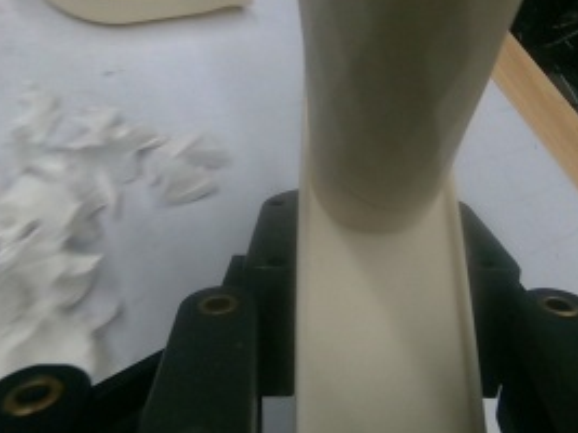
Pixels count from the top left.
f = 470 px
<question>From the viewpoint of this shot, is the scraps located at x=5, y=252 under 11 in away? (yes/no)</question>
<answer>Yes</answer>
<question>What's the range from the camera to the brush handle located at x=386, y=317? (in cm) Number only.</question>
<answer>8</answer>
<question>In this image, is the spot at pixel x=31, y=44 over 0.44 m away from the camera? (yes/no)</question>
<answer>No</answer>
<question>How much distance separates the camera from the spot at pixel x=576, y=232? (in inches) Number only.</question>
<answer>10</answer>
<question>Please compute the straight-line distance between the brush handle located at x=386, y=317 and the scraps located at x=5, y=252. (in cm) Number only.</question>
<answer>14</answer>
